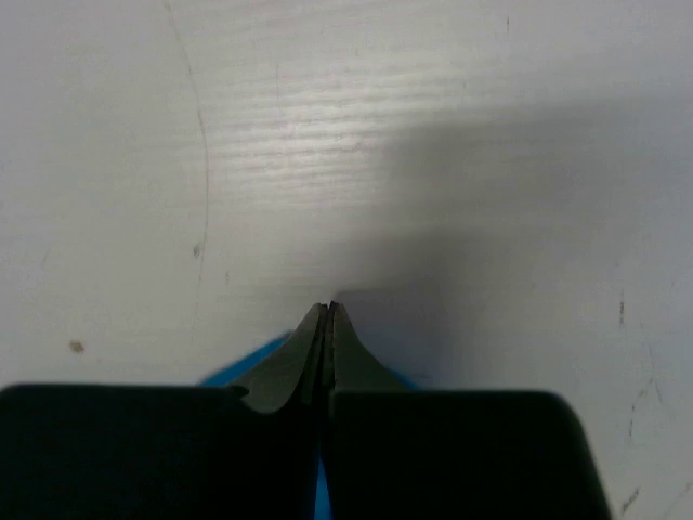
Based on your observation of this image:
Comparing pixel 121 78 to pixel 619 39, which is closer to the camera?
pixel 619 39

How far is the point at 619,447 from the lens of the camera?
0.159 m

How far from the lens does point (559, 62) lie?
0.131 meters

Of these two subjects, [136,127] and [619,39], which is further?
[136,127]

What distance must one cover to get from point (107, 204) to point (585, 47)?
0.174 m

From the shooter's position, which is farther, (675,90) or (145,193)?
(145,193)

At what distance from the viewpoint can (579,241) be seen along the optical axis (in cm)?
14.3

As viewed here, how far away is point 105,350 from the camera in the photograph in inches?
7.00

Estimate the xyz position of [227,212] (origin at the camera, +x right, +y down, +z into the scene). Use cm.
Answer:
(-4.4, -2.0, 15.6)

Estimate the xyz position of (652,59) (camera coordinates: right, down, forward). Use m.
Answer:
(0.093, -0.063, 0.128)

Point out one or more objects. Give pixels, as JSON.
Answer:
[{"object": "blue t-shirt", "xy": [227, 373]}]

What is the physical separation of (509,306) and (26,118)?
192mm

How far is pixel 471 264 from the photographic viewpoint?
0.150 m

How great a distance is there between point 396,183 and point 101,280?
0.123 m

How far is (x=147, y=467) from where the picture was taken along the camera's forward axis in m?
0.030

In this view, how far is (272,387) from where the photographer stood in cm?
7.7

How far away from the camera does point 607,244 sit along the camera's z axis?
14.2 cm

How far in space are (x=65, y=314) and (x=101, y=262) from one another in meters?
0.031
